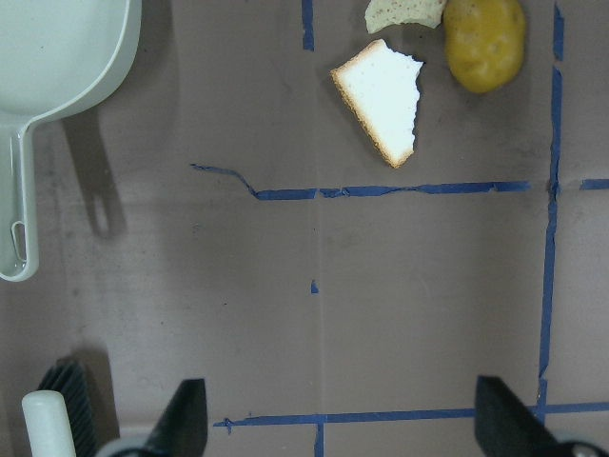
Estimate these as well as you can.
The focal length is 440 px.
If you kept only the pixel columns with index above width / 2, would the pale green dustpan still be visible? no
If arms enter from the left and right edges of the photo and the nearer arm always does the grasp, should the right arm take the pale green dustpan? no
